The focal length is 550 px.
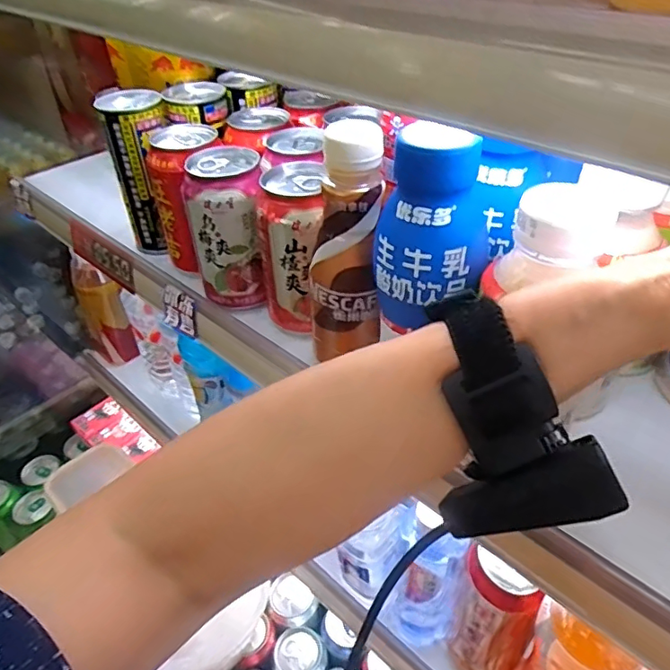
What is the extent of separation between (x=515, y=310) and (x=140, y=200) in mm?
382

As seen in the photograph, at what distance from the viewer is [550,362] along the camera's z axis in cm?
20.0

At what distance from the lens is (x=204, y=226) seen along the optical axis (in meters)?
0.396

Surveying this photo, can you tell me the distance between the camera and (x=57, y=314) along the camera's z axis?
1.208 metres

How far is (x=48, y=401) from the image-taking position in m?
1.148

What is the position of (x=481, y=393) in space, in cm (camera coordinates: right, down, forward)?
(5.3, 2.1, 19.9)

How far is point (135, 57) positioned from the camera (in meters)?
0.503

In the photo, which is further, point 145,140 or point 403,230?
point 145,140

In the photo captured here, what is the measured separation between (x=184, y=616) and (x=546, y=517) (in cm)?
14.9

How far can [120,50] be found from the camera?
49.5 cm

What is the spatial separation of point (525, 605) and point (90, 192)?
65.9 cm

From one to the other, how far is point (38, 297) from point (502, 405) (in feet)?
4.026

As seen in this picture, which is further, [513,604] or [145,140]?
[145,140]

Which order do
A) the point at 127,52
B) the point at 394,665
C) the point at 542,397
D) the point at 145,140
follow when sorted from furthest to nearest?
the point at 394,665
the point at 127,52
the point at 145,140
the point at 542,397

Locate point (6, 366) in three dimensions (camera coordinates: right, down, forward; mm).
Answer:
(-692, 67, 1163)

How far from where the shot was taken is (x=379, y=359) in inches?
8.13

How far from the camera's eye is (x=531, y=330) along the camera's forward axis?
20.0 cm

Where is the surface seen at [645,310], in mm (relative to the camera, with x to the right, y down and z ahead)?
(108, -9, 192)

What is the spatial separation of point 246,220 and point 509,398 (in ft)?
0.824

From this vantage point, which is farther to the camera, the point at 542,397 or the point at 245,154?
the point at 245,154

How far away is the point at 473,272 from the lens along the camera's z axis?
0.904 feet

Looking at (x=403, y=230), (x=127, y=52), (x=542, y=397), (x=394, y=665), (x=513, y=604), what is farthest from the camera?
(x=394, y=665)

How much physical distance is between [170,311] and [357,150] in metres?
0.255
